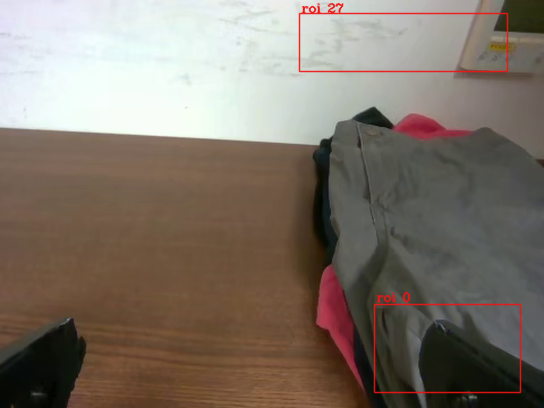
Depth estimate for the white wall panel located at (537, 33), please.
55.2cm
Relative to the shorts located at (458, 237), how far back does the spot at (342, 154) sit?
11.7cm
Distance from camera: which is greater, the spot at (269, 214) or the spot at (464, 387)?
the spot at (269, 214)
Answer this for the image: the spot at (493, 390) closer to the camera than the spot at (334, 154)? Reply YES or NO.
YES
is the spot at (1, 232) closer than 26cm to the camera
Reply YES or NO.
NO
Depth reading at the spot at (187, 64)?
55.3cm
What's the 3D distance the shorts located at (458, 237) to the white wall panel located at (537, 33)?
43.5cm
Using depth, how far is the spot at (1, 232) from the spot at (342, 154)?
38.1cm
